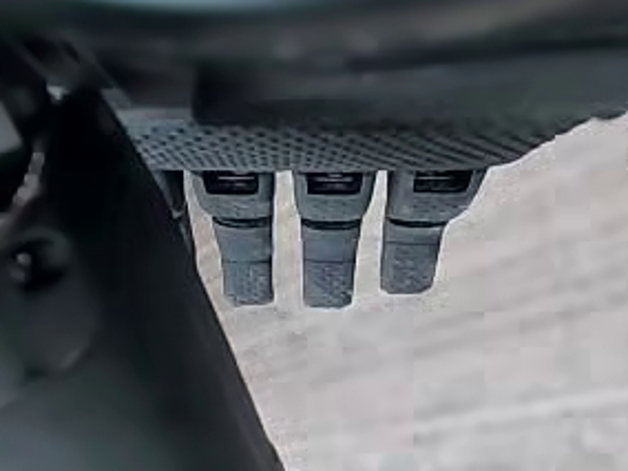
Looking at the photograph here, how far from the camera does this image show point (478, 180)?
13.1cm

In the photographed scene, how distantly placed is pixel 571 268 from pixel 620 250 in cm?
4.8

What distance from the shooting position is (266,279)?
7.00 inches

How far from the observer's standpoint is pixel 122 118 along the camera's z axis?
7.1 cm

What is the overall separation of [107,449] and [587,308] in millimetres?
665

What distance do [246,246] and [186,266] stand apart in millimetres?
99

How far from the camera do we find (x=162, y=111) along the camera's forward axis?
2.78 inches

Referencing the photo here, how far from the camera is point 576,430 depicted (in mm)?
656

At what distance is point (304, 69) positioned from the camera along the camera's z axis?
58mm

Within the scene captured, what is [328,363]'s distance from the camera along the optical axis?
2.910ft

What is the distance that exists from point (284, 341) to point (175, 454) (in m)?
0.902

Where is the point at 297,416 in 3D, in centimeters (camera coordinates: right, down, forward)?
(-2.7, 26.3, 92.8)

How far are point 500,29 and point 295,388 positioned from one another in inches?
35.65

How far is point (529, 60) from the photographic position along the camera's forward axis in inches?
2.35

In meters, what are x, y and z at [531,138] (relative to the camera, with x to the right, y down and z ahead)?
(0.028, -0.012, 0.092)

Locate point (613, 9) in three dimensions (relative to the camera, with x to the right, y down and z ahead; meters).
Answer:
(0.023, -0.017, 0.056)

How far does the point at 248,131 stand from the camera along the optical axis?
78mm
